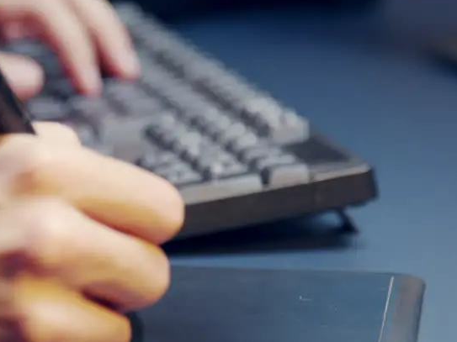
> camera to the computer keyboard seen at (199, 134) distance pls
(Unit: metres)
0.933m
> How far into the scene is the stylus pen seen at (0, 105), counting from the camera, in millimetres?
719mm
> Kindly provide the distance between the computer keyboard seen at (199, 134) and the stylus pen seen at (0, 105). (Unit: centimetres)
22.7cm
